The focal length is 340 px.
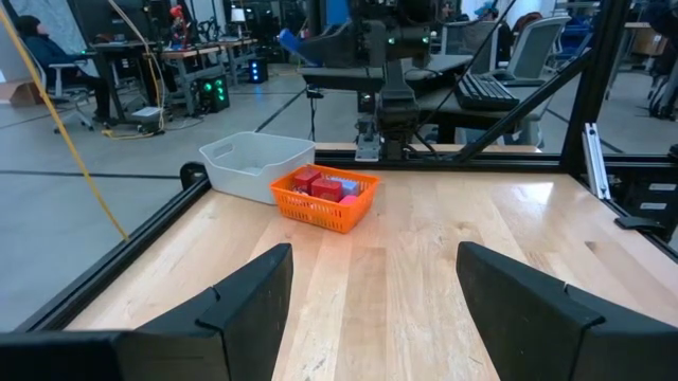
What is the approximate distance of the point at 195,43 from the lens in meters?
4.334

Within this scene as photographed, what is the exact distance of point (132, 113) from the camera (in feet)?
13.062

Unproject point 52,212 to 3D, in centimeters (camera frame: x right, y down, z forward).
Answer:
(-200.5, 12.6, 235.0)

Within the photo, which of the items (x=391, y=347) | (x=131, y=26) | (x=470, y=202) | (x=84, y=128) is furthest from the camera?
(x=84, y=128)

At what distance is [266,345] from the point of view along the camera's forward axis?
3.19 inches

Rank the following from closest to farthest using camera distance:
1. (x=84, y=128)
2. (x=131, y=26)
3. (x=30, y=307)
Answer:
(x=30, y=307), (x=131, y=26), (x=84, y=128)

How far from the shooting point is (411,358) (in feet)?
1.068

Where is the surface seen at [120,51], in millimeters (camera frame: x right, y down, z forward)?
(-2374, -1531, 3637)

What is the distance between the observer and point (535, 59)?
1524mm

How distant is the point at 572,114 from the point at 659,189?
23.6cm

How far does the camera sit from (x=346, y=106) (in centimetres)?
416.3

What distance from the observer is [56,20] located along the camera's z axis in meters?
3.916

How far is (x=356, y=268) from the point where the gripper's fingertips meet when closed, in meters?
0.348

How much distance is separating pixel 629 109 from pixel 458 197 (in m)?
4.675

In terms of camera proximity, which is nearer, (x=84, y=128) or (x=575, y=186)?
(x=575, y=186)

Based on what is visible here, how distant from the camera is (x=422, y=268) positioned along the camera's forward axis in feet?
1.456

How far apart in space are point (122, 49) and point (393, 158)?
13.297ft

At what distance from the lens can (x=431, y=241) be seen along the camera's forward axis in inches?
19.57

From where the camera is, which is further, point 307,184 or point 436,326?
point 307,184

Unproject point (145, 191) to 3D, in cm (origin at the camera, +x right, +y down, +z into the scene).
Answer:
(-149.4, -2.3, 259.7)

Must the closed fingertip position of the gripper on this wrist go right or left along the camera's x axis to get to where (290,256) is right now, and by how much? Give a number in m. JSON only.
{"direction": "left", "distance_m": 0.025}

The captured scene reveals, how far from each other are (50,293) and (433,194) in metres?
1.882

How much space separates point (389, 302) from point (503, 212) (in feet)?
0.949

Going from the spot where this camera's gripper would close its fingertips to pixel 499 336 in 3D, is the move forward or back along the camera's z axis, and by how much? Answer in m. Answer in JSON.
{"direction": "back", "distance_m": 0.026}

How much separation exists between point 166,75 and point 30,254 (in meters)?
3.207

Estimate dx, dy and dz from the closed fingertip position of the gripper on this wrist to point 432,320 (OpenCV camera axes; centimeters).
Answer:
(8.7, 11.6, 25.8)

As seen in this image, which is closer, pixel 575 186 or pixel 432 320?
pixel 432 320
